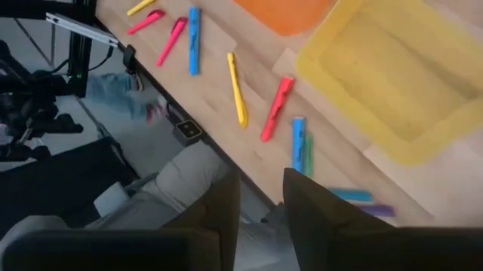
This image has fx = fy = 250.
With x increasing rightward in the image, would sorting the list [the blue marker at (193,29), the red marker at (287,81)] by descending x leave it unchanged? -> no
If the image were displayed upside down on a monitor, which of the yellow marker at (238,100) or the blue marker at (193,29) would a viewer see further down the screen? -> the blue marker
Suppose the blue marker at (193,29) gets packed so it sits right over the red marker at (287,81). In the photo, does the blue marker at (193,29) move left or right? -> right
